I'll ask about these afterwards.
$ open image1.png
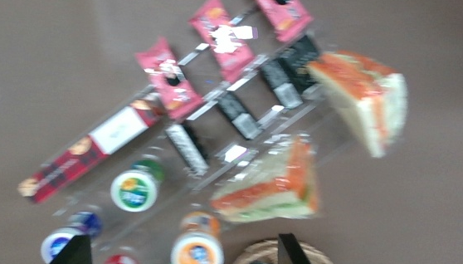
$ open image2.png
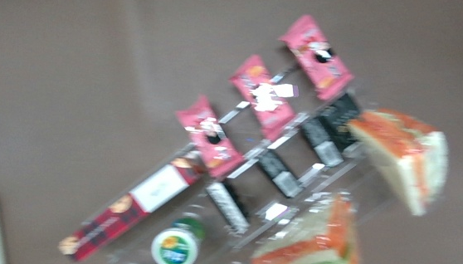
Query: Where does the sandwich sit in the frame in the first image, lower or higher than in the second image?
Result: higher
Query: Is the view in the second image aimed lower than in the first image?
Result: no
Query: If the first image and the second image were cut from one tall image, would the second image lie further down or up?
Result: up
